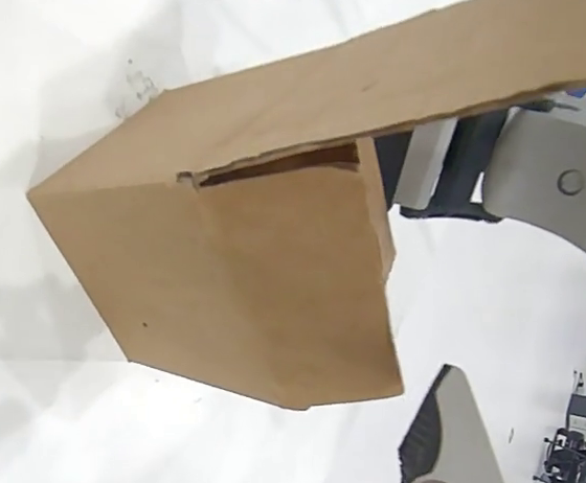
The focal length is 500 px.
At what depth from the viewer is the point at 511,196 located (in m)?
0.209

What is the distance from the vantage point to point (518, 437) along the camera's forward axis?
179.60 inches

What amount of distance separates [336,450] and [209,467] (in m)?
0.147

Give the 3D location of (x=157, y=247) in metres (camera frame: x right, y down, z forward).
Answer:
(-0.037, 0.001, 0.139)

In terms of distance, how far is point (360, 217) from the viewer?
0.112m

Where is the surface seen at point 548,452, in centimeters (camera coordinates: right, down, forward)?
(267.3, 217.8, 545.4)

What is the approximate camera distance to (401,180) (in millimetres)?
210

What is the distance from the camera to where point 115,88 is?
191 millimetres

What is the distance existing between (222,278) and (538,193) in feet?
0.417

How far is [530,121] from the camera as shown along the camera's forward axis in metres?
0.200

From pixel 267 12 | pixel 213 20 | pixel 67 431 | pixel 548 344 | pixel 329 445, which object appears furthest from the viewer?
pixel 548 344

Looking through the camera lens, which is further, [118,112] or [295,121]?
[118,112]

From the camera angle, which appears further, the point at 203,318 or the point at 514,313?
the point at 514,313

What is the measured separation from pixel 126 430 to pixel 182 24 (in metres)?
0.171

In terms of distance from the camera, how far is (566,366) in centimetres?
586.3

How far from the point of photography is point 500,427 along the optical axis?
13.364 ft

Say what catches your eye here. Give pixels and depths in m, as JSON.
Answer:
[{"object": "carton", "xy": [250, 299], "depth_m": 0.134}]

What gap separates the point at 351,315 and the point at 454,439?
3.7cm
